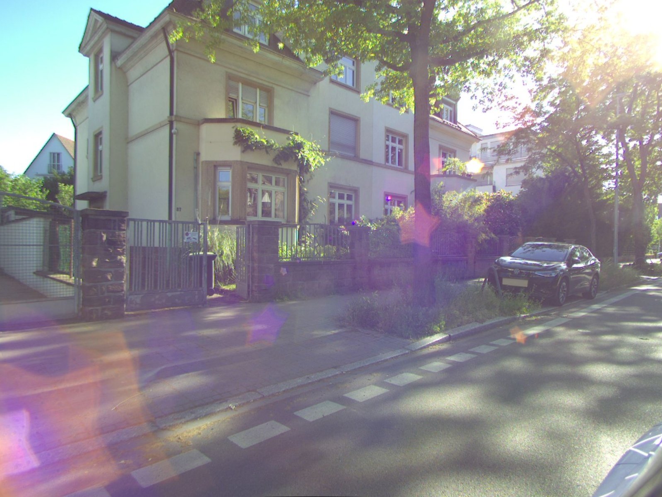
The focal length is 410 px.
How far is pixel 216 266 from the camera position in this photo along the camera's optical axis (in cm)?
1190

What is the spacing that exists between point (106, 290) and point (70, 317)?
0.71 m

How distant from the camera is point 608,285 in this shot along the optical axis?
15.1 meters

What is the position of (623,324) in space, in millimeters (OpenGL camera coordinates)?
(5632, -1417, -8204)

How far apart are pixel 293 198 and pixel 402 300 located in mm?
7407

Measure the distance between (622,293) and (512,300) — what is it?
21.2 ft

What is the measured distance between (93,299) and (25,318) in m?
0.96

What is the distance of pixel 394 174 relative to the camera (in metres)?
21.2

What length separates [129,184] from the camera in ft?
51.7

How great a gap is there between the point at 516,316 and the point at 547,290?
2.52 meters

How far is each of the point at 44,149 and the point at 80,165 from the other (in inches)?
1570

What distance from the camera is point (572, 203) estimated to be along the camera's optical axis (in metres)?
26.3

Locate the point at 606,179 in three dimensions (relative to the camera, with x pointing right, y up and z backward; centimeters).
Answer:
(2092, 505, -3220)

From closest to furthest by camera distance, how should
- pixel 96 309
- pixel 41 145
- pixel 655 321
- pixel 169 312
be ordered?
pixel 96 309
pixel 169 312
pixel 655 321
pixel 41 145

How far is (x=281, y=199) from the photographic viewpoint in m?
16.2

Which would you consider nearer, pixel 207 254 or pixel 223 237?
pixel 207 254

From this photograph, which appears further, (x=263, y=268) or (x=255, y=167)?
(x=255, y=167)

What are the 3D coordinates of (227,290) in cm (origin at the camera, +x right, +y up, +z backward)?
(-272, -105, -1068)

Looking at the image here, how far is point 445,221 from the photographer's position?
17273 millimetres

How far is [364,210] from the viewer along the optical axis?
19.6 m

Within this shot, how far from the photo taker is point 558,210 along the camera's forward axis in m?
26.7

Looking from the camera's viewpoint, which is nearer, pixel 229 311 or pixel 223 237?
pixel 229 311

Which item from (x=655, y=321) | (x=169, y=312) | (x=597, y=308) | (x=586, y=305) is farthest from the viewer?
(x=586, y=305)
